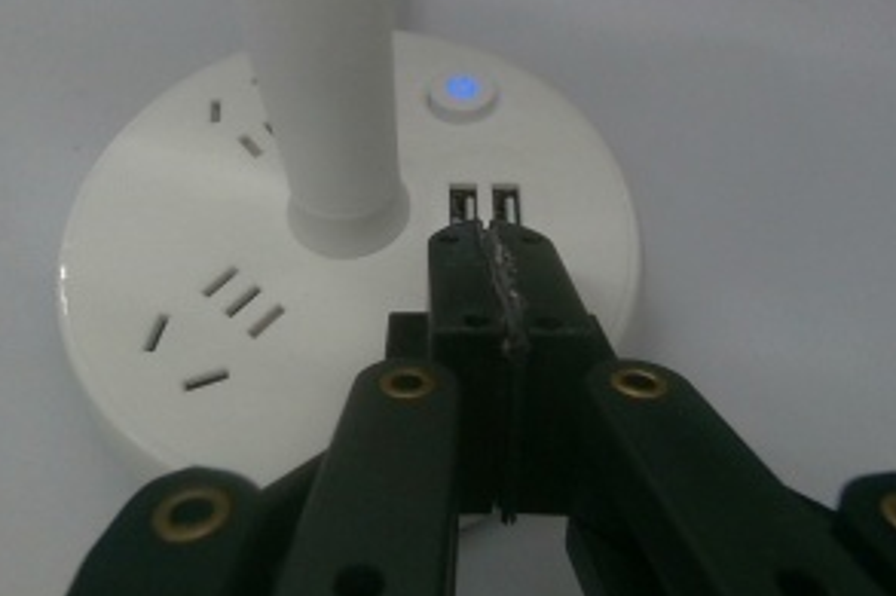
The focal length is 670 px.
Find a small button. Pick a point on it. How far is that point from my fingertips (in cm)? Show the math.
Where the fingertips would meet: at (470, 282), depth ≈ 11.2 cm
Small button: at (460, 93), depth ≈ 14.9 cm
Ahead = object depth - fingertip depth = 14.9 - 11.2 = 3.7 cm
Right of the fingertips ≈ 0.1 cm
Down from the fingertips ≈ -4.0 cm
Distance = √(ahead² + right² + down²) = √(3.7² + 0.1² + (-4.0)²) = 5.4 cm
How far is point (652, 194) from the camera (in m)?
0.17
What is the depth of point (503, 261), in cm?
9.3
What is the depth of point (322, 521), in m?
0.05
